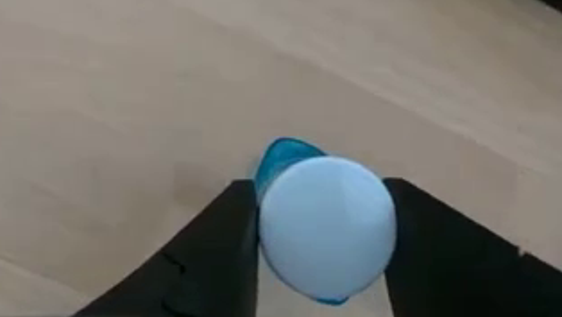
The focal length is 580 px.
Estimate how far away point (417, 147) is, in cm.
20.2
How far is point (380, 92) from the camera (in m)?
0.204
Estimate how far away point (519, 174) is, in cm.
20.8
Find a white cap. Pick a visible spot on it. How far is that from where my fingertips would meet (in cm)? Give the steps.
Where the fingertips would meet: pixel (318, 202), depth ≈ 10.9 cm
White cap: pixel (324, 205), depth ≈ 9.1 cm
Ahead = object depth - fingertip depth = 9.1 - 10.9 = -1.8 cm
Right of the fingertips ≈ -0.1 cm
Down from the fingertips ≈ -0.3 cm
Straight-line distance = sqrt(ahead^2 + right^2 + down^2) = sqrt((-1.8)^2 + (-0.1)^2 + (-0.3)^2) = 1.8 cm
